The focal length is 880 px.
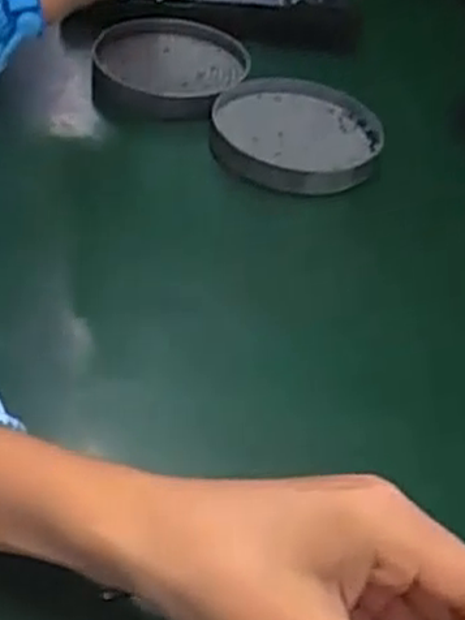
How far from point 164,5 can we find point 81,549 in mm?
539

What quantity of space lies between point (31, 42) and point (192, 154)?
0.135 m

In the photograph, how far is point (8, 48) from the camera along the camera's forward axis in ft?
1.920

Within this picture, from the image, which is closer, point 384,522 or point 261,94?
point 384,522

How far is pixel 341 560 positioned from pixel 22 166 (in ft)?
1.527

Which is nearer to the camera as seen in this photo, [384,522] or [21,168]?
[384,522]

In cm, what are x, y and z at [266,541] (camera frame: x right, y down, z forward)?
(1.0, 7.2, 27.5)

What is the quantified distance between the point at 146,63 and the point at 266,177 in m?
0.159

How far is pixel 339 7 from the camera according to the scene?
756 mm

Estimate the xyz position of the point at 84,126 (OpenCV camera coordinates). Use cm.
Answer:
(-11.0, -13.6, 64.3)

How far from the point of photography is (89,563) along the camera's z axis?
29.0 centimetres

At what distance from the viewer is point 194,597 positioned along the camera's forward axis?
272 mm

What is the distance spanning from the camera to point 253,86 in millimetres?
642

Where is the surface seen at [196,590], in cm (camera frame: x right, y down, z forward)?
(-1.2, 8.7, 27.1)

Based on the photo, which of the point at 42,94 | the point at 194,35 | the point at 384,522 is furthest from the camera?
the point at 194,35

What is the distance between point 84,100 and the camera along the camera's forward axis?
0.638 metres

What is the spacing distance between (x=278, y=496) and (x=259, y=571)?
0.026m

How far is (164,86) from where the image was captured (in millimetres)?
653

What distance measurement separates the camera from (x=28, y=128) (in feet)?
2.086

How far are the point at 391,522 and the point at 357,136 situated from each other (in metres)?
0.399

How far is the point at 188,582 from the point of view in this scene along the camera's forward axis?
272mm

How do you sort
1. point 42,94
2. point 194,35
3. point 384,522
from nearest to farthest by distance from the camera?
point 384,522 → point 42,94 → point 194,35
